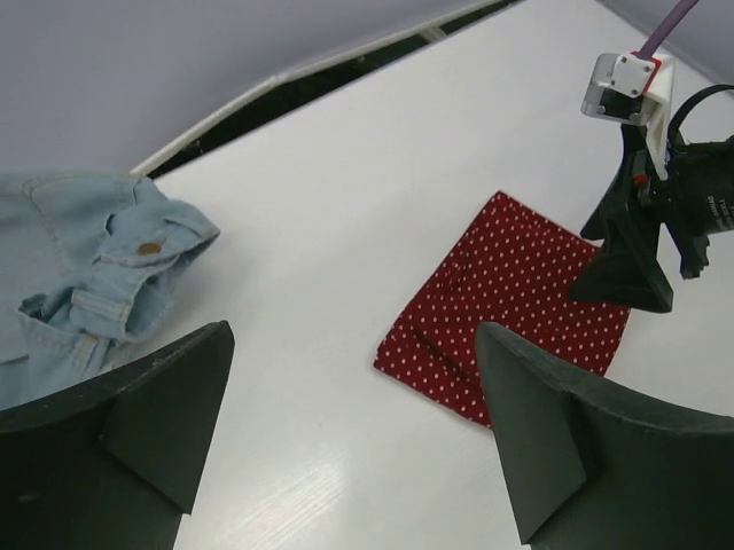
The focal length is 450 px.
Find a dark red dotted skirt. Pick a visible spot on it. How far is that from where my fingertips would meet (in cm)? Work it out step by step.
Where the fingertips would meet: pixel (352, 330), depth ~ 14.9 cm
Dark red dotted skirt: pixel (515, 304), depth ~ 48.3 cm
Forward = object depth - fingertip depth = 48.3 - 14.9 = 33.4 cm
Right of the fingertips ~ 16.2 cm
Down from the fingertips ~ 0.8 cm
Straight-line distance = sqrt(forward**2 + right**2 + down**2) = sqrt(33.4**2 + 16.2**2 + 0.8**2) = 37.1 cm
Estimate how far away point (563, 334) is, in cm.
46.6
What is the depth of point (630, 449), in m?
0.06
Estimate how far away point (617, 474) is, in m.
0.07
